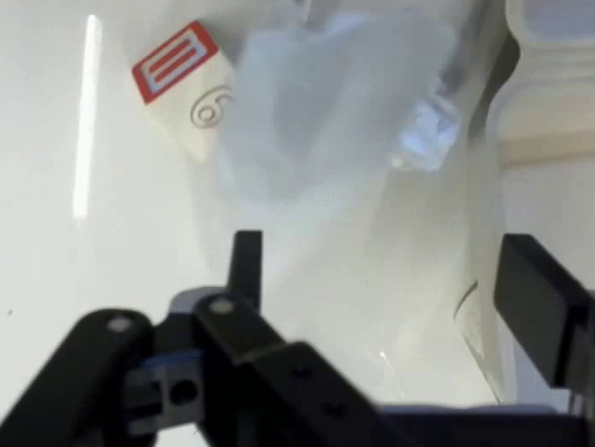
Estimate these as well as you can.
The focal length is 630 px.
What depth would a depth sensor at the camera report for the crumpled white scrap at (430, 133) (cm)? No need to be exact.
Answer: approx. 28 cm
checking depth order, the small cream block at (180, 84) or the surface at (330, 291) nearer the camera?
Answer: the small cream block at (180, 84)
How far from the camera would you say the surface at (99, 233) is (cm)? No need to be exact.
Answer: approx. 24 cm
What's the camera depth reading for the thin white tissue at (311, 105) (cm)? No need to be exact.
Answer: approx. 25 cm
Depth reading at the surface at (11, 276) (cm)? No need to be exact.
Answer: approx. 24 cm
Which is closest to the camera between the surface at (363, 28) and the surface at (217, 246)?
Answer: the surface at (363, 28)
In this image, is the surface at (113, 307) over 18 cm away from the camera? Write 1 for yes and 0 for no.
Answer: 1
The surface at (292, 290) is how far from the camera (cm)? No need to be exact.
Answer: approx. 31 cm
